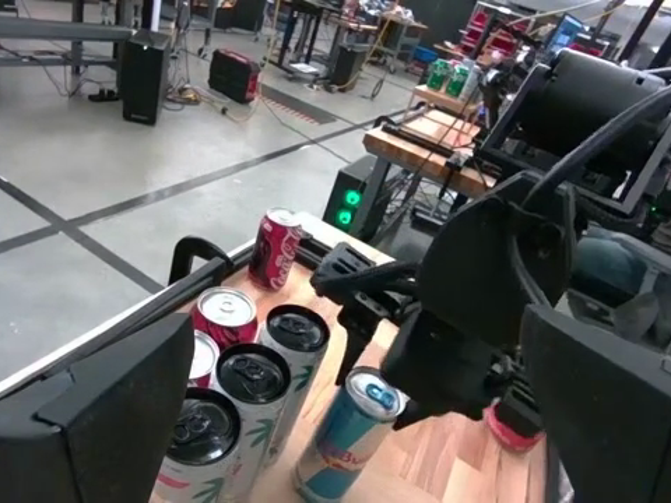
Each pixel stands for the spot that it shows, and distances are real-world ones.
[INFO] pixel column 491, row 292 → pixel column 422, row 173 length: 1.6 meters.
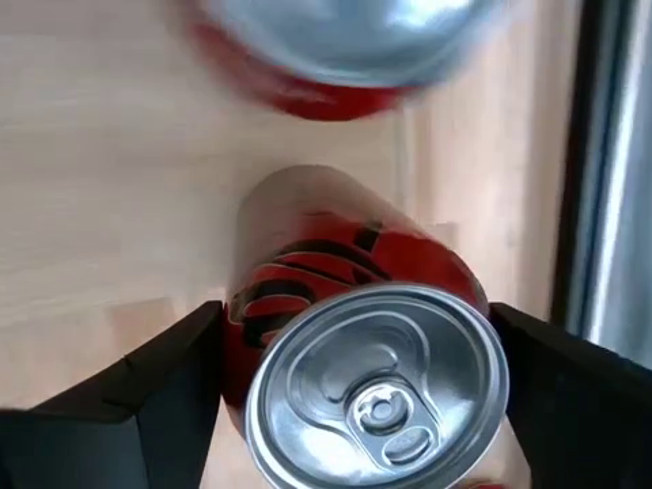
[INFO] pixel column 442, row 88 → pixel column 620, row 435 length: 0.2 meters.
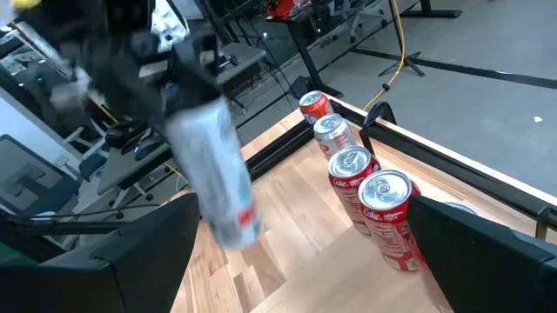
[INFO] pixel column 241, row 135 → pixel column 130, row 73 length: 2.6 meters.
